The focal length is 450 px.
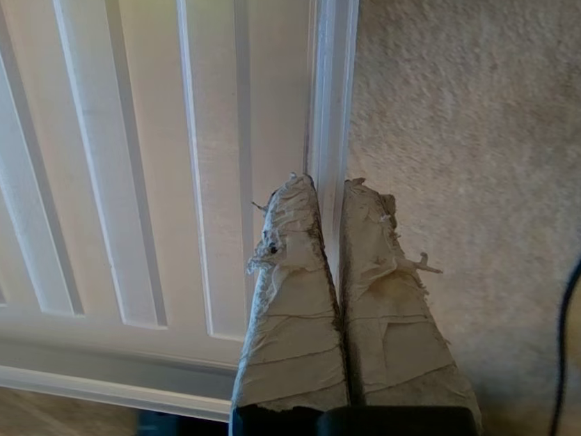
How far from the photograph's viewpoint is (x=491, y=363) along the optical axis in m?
0.384

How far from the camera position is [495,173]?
0.923ft

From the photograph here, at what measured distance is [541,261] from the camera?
0.311 m

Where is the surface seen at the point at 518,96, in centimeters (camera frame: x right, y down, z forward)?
(12.8, -6.8, 25.1)

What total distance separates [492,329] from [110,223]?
0.986 feet

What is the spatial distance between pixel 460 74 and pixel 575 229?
132 millimetres

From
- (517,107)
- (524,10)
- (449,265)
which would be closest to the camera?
(524,10)

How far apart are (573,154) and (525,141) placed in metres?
0.029

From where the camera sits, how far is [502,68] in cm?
24.5

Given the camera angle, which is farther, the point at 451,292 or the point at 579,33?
the point at 451,292

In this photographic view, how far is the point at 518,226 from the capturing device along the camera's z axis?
0.300m

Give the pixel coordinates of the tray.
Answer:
(85, 141)

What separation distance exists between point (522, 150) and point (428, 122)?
5.8 cm

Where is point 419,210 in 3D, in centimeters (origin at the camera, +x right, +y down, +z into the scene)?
(8.9, -0.5, 31.1)

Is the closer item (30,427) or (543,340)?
(543,340)

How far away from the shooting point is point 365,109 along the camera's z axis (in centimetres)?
27.7

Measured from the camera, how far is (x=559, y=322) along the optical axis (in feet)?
1.111

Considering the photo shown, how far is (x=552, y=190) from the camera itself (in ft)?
0.915
